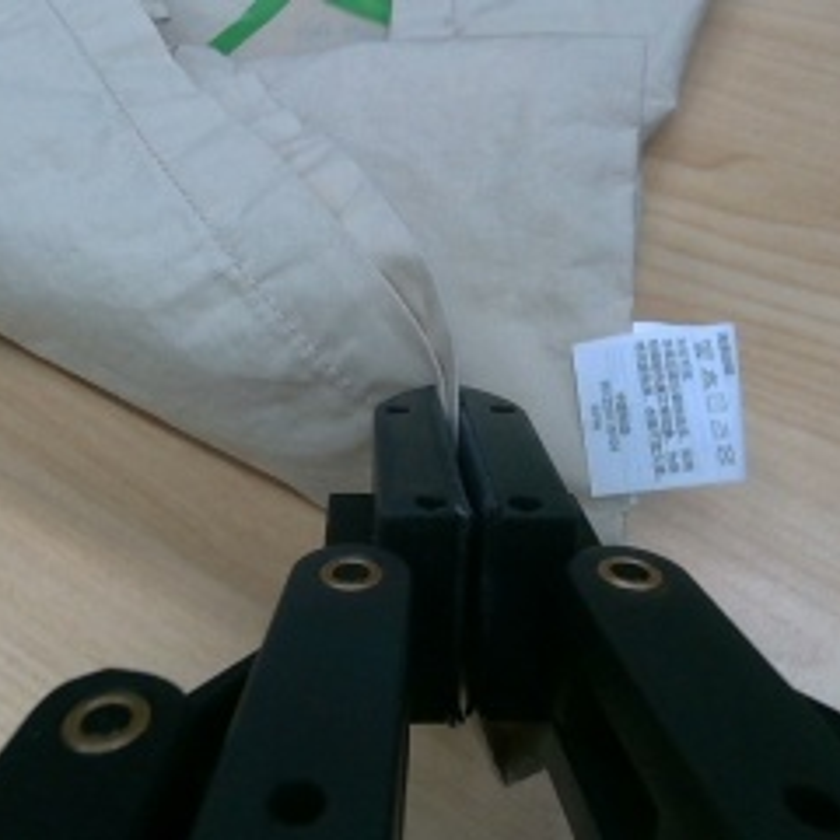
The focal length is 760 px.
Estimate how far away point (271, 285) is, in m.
0.124
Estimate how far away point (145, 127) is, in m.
0.140
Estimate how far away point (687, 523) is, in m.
0.152
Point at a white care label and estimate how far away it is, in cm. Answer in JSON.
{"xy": [659, 376], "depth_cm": 13.4}
